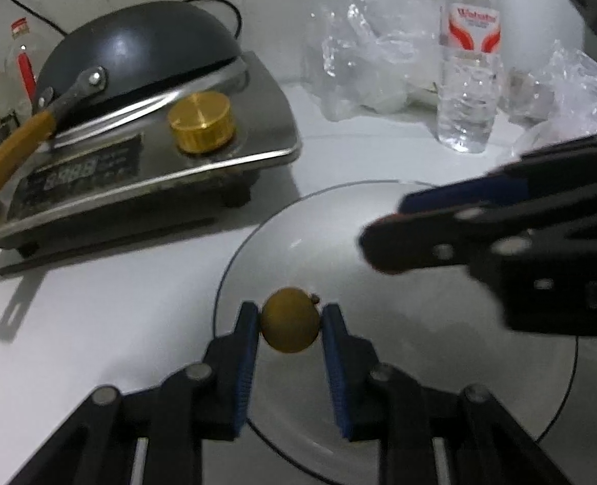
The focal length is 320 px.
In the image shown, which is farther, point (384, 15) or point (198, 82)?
point (384, 15)

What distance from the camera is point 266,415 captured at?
101 millimetres

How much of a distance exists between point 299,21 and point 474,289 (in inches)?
21.45

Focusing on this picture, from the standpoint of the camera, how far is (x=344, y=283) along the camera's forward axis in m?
0.170

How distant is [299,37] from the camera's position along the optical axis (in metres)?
0.495

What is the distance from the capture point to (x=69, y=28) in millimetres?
374

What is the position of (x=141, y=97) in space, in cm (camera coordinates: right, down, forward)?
(-14.2, -13.2, 23.7)

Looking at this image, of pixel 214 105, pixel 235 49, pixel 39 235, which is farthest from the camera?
pixel 235 49

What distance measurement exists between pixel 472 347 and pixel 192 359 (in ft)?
0.465

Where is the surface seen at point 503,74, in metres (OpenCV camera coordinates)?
(0.305, -0.244, 0.340)

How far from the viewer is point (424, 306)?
153mm

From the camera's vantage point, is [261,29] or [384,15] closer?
[384,15]

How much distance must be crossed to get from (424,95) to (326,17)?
15.7 centimetres

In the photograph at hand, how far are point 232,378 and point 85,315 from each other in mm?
158

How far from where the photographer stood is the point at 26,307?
7.08 inches

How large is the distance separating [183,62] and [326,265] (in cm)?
25.1

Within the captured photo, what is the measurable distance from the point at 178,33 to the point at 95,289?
27.0 centimetres

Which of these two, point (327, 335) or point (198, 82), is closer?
point (327, 335)

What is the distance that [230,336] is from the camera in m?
0.098

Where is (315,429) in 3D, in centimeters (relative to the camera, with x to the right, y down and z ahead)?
(0.7, 7.1, 10.4)

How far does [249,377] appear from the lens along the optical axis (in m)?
0.089

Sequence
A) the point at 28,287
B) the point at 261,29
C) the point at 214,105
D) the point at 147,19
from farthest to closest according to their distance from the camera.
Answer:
the point at 261,29 > the point at 147,19 > the point at 28,287 > the point at 214,105

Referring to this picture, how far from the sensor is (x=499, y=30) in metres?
0.199
